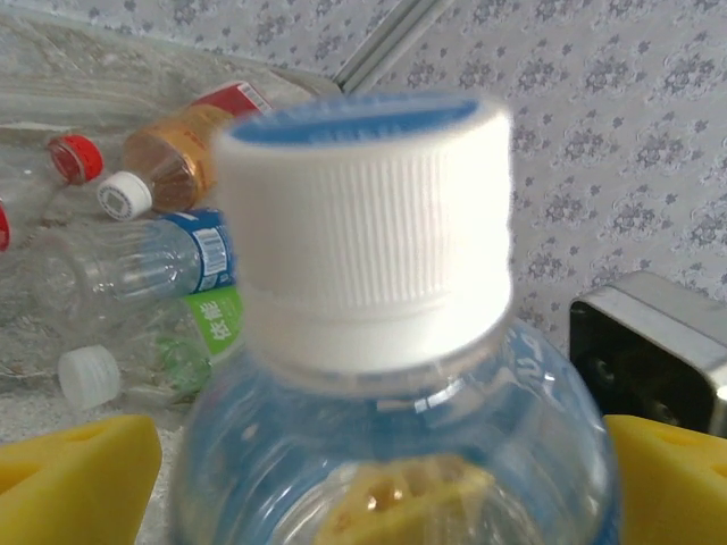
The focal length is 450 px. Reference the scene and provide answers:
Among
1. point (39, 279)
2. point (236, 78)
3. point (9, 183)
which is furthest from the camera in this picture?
point (236, 78)

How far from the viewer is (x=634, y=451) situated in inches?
3.14

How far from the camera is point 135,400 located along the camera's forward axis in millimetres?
277

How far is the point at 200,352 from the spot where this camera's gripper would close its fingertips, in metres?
0.20

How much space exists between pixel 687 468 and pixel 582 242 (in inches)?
23.16

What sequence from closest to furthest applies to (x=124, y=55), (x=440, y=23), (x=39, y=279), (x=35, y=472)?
(x=35, y=472), (x=39, y=279), (x=124, y=55), (x=440, y=23)

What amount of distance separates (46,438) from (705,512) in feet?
0.35

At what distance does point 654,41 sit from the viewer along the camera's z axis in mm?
512

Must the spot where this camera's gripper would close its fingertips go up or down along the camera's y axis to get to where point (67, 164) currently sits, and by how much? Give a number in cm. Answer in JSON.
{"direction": "up", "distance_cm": 10.5}

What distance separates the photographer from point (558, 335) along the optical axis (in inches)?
25.25

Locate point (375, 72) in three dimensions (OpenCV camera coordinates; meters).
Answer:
(0.010, -0.324, 0.716)

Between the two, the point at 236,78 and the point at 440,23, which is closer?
the point at 236,78

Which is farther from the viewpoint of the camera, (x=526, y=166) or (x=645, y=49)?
(x=526, y=166)

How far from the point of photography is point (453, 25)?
2.095 ft

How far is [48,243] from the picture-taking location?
0.24 m

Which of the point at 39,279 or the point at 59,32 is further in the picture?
the point at 59,32

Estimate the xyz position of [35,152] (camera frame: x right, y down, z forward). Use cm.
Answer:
(-22.2, -8.0, 29.3)

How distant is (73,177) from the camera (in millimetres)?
289

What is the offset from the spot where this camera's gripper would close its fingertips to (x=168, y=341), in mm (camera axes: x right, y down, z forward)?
(-116, 4, 161)

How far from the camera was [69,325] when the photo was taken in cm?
25.9

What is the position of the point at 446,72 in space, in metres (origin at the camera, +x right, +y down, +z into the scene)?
(0.116, -0.299, 0.660)

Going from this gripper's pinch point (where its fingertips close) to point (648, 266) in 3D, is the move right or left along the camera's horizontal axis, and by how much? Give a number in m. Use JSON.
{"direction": "right", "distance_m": 0.353}

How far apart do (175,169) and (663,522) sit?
334mm

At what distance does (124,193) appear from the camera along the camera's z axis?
29.0 cm

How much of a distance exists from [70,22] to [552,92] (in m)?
0.54

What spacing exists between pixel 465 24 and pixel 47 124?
54.1cm

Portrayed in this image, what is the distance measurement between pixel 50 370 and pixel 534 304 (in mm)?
582
